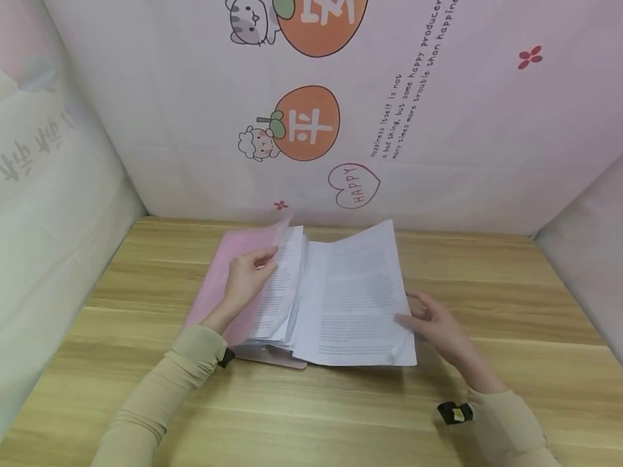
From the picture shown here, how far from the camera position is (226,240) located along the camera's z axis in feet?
2.35

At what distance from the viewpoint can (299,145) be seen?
61.4 cm

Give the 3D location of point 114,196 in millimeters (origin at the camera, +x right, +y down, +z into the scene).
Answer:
(-470, -99, 676)

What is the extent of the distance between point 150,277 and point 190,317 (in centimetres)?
15.8

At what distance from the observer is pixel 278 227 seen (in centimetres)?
69.4

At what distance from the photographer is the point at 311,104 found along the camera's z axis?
55.1 cm

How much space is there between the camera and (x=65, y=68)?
1.618 ft

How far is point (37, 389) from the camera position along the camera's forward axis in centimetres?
45.0

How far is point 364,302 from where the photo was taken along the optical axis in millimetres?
588

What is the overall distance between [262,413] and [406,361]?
24.6 cm

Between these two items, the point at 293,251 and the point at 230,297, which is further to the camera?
the point at 293,251

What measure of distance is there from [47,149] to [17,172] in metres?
0.08

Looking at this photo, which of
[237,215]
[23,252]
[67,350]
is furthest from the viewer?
[237,215]

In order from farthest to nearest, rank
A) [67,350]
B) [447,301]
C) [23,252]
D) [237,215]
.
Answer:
1. [237,215]
2. [447,301]
3. [67,350]
4. [23,252]

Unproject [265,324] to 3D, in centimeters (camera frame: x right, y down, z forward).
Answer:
(-8.0, 17.4, 52.3)

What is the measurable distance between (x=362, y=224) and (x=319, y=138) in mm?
279

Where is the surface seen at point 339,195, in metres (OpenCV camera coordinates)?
(0.061, -0.095, 0.717)

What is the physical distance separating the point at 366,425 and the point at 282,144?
562mm

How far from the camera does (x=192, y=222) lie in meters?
0.79

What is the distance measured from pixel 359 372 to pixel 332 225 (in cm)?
37.6

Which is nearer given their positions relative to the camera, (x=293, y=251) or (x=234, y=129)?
(x=234, y=129)

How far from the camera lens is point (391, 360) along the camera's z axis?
49.6 cm

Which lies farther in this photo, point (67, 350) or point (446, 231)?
point (446, 231)
